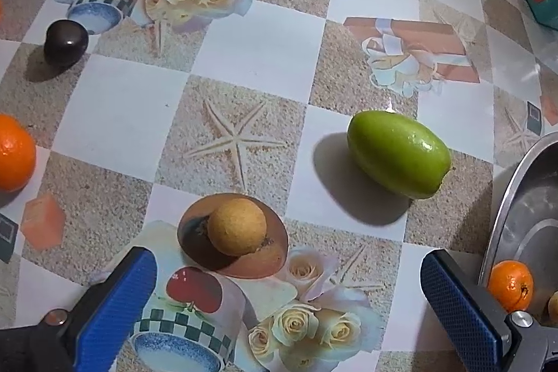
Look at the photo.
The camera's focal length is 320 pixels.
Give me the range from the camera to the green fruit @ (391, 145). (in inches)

5.6 inches

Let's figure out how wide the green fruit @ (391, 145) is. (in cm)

3.5 centimetres

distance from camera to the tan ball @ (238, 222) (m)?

0.131 metres

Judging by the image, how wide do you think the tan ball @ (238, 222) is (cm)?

2.6 centimetres

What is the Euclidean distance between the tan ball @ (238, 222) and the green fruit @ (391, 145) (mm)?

76 millimetres

